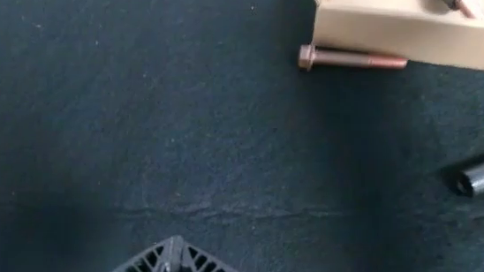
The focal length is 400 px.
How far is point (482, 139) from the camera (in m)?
0.268
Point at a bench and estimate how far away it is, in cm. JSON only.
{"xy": [108, 122], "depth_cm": 28.6}
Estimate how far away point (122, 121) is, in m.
0.286
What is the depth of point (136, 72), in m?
0.298
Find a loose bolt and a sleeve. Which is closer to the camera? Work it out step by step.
Loose bolt: at (352, 57), depth ≈ 28.3 cm
Sleeve: at (472, 177), depth ≈ 25.1 cm
Depths: 25.1 < 28.3
Closer: sleeve
